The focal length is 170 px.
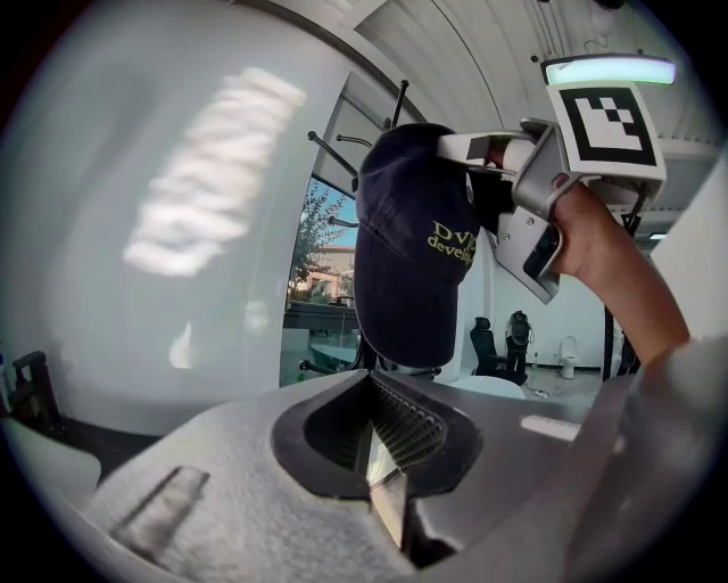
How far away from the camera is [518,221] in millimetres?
98

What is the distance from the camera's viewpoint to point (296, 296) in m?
0.763

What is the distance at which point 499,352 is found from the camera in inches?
107.54

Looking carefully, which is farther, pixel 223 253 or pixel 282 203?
pixel 282 203

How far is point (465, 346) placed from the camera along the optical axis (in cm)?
187.4

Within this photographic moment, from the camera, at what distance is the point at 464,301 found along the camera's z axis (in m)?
1.609

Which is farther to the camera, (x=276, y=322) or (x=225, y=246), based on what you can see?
(x=276, y=322)

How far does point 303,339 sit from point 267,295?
0.437 m

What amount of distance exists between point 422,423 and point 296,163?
67.2cm

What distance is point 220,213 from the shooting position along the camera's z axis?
13.24 inches

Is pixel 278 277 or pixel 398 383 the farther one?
pixel 278 277

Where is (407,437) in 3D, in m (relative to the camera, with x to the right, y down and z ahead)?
(0.021, 0.074, 0.069)

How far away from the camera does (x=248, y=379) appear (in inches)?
14.89

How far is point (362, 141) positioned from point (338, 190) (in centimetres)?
46.0

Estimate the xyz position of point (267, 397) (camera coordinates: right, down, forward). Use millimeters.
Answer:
(-46, 52, 67)

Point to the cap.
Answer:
[410,263]

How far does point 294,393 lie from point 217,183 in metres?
0.536

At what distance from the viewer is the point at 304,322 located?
0.771 meters
